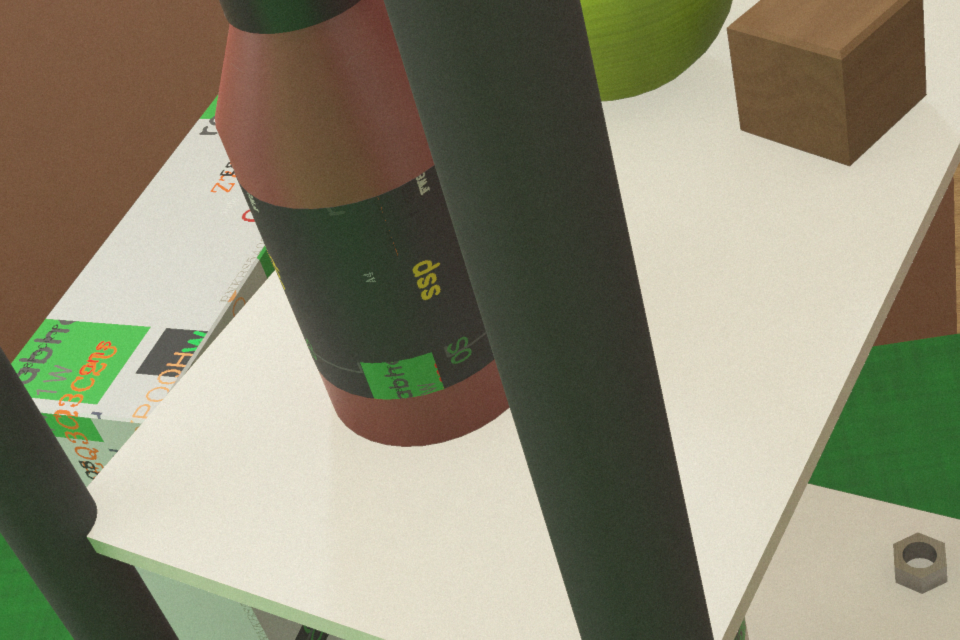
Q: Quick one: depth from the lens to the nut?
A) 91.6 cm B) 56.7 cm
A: B
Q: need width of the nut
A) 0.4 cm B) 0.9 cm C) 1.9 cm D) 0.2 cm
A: C
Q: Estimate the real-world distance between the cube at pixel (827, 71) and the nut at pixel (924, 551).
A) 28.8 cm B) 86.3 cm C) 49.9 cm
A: A
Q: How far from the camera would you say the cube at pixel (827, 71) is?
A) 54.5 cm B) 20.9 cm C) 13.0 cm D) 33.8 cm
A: D
